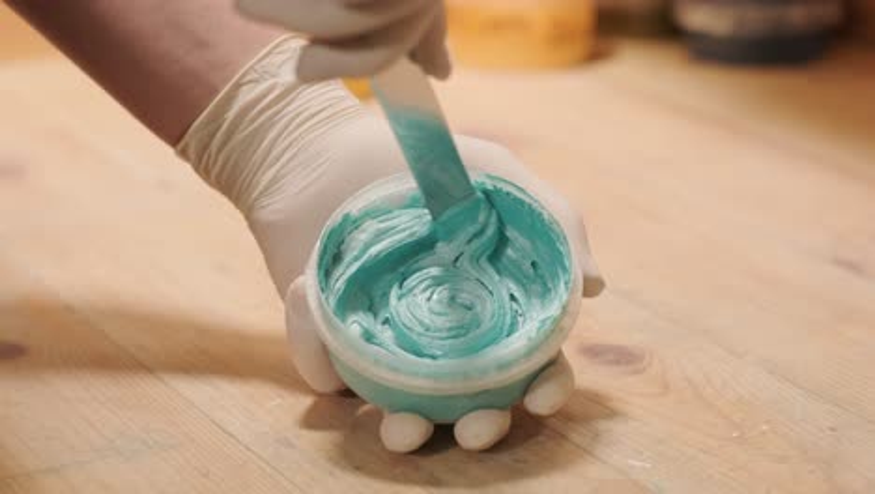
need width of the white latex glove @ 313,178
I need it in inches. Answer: Looks like 3.4 in.
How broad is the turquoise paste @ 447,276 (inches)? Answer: I'd say 3.4 in.
